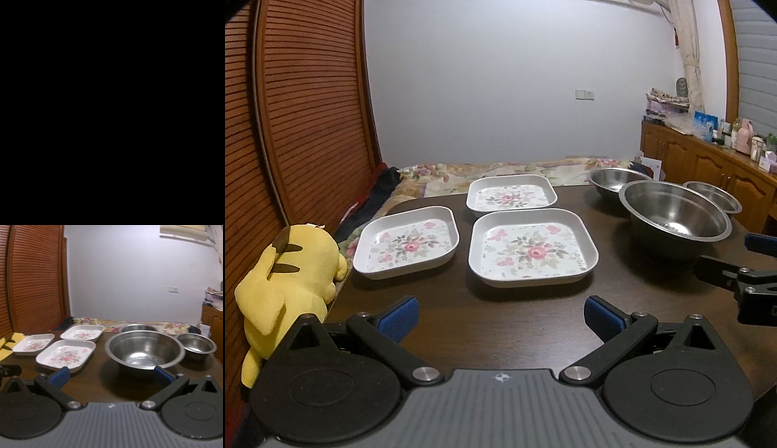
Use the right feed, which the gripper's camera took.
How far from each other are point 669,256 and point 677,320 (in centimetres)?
9.3

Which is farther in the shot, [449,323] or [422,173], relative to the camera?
[422,173]

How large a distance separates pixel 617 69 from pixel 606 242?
2.25m

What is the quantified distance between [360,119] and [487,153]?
50.23 inches

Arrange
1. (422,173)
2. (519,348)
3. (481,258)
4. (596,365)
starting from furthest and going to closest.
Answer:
(422,173), (481,258), (519,348), (596,365)

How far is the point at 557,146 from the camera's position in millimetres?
2170

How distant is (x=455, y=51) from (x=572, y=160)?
4.417ft

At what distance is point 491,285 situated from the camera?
27.2 centimetres

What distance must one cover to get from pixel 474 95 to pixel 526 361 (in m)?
2.16

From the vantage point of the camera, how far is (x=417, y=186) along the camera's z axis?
4.015 feet

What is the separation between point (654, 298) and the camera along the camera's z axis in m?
0.24

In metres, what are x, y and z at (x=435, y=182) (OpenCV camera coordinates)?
(-0.356, -0.299, 1.299)

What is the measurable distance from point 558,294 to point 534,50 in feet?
7.13

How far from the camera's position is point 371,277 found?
291 mm

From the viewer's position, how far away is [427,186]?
4.088ft

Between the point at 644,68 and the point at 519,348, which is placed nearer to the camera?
the point at 519,348

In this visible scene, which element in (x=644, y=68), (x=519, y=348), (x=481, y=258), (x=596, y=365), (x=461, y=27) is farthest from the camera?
(x=644, y=68)

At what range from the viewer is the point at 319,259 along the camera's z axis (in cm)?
55.5

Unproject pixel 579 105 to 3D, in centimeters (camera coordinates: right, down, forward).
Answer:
(65.3, -116.4, 196.3)

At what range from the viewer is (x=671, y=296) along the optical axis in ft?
0.79

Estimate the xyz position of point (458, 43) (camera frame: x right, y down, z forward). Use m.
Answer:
(-0.373, -1.608, 1.630)

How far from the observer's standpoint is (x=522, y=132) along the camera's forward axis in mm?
2094
